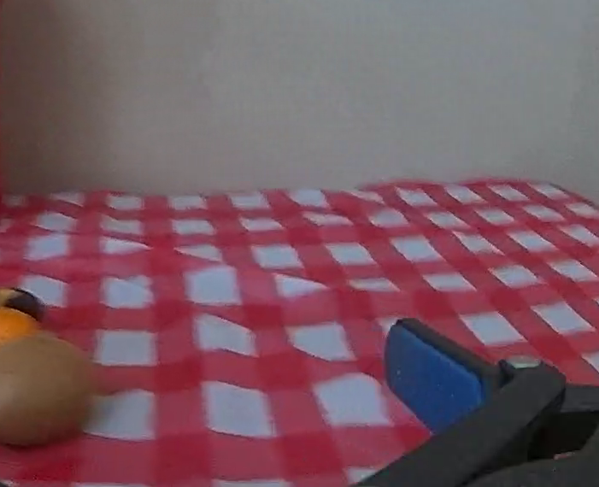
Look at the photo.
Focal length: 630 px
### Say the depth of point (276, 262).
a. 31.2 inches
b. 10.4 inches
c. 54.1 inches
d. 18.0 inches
d

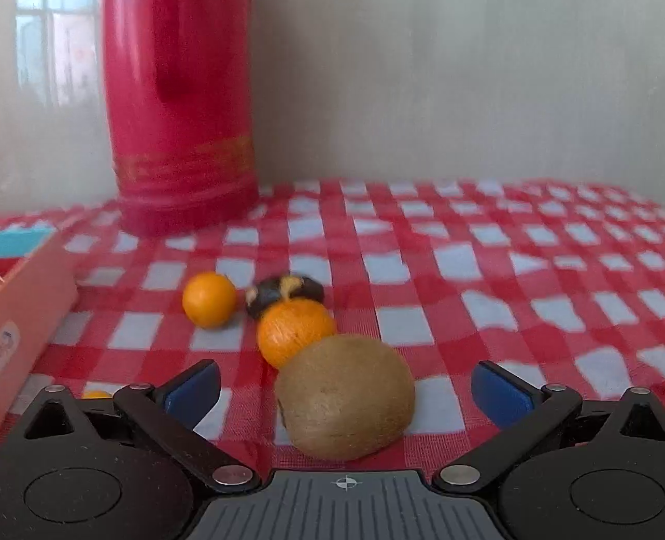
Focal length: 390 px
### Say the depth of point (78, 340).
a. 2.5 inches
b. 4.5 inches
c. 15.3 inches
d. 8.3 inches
d

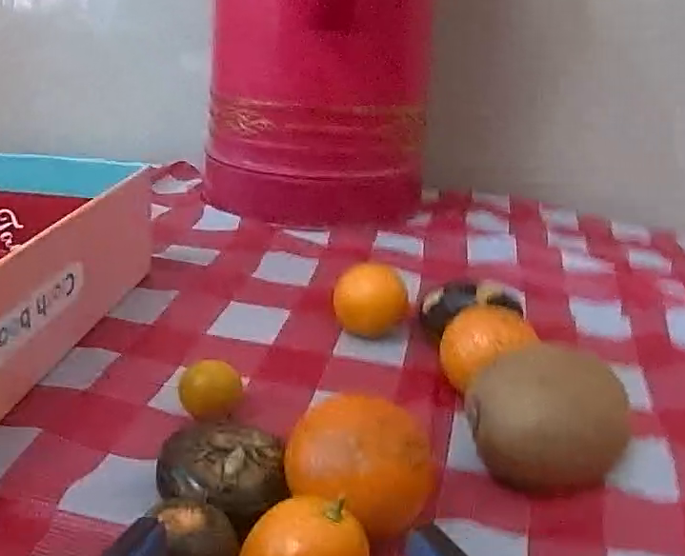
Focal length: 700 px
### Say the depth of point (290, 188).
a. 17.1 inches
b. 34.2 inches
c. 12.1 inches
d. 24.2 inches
a

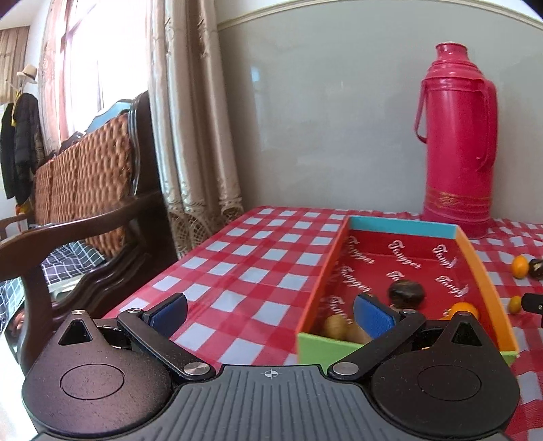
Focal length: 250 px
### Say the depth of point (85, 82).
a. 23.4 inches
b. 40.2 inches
b

